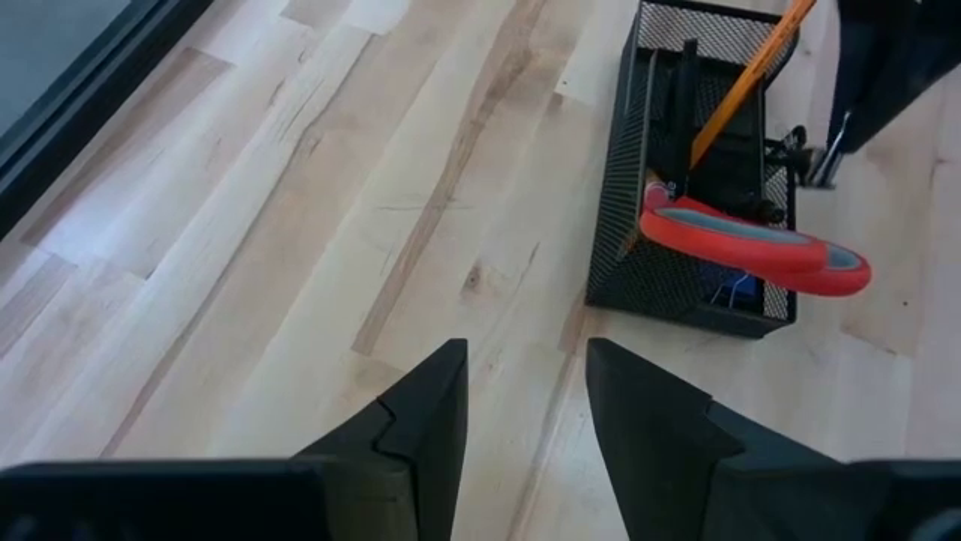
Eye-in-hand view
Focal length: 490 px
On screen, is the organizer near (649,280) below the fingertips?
No.
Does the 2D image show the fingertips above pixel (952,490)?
Yes.
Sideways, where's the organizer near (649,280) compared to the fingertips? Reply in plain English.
The sideways correction needed to align the end effector with the organizer near (649,280) is 76 mm to the right.
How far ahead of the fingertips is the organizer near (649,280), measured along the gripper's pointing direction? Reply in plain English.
The organizer near (649,280) lies ahead of the gripper tips, along the gripper axis, by 142 mm.
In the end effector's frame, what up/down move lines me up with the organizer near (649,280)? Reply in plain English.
The gripper's vertical error to the organizer near (649,280), expressed in its own frame, is 34 mm down.
